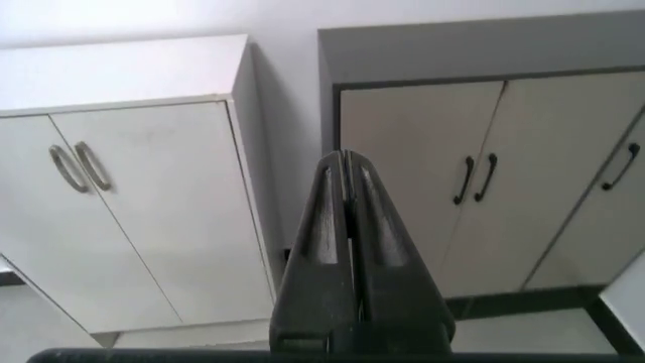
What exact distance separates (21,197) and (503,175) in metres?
1.019

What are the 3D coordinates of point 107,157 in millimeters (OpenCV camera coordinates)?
(-386, -39, 591)

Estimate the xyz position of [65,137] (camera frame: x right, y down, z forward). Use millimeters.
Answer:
(-435, -70, 554)

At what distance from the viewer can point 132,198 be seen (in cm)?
67.2

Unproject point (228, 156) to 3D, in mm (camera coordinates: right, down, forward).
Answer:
(-173, -42, 610)

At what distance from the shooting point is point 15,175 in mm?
609

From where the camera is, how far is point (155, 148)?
1.910 ft

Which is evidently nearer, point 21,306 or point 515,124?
point 515,124

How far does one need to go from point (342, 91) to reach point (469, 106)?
0.241 metres

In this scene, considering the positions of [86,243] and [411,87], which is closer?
[411,87]

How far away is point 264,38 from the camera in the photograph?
0.745 meters

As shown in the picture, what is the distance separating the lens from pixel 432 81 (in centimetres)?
55.2

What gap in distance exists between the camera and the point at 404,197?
75.8 centimetres

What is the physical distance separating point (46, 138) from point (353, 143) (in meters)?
0.527

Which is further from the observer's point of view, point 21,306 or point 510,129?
point 21,306

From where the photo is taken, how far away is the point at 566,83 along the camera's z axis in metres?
0.599

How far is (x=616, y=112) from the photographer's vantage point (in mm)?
681

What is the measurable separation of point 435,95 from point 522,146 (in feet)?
0.900

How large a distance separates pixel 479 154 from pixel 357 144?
27.4cm

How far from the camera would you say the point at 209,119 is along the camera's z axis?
549 mm

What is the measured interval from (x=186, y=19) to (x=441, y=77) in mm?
541
